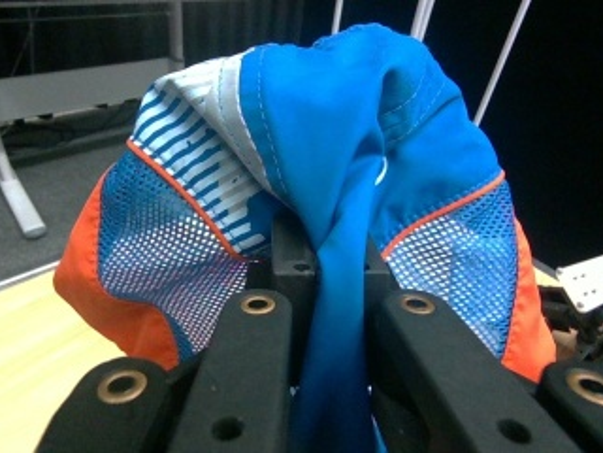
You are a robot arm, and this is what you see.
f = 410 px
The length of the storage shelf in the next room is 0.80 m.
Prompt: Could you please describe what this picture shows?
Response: A black gripper is holding a bunched-up blue fabric item with mesh panels and orange trim above a light-coloured table.

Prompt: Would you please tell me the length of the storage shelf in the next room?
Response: The storage shelf in the next room is 0.80 m long.

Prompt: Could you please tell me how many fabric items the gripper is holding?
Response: The gripper is holding one fabric item.

Prompt: Under 40 mm from the camera, the cloth at (347,312)?
Response: No.

